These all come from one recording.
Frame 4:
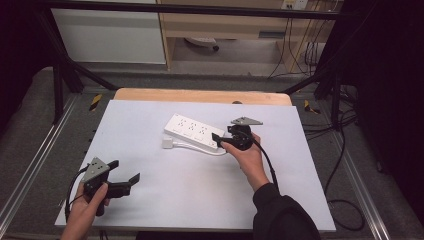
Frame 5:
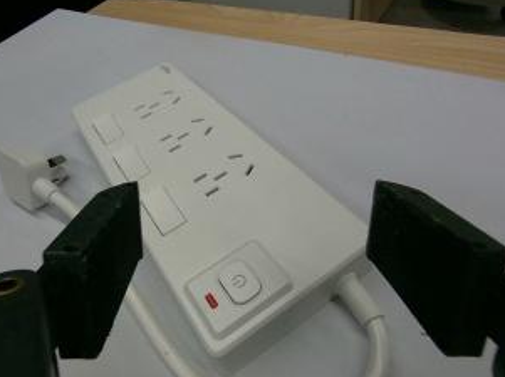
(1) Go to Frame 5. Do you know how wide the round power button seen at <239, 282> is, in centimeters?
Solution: Roughly 1.4cm.
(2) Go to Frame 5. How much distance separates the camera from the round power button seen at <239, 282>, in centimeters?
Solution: About 15.0cm.
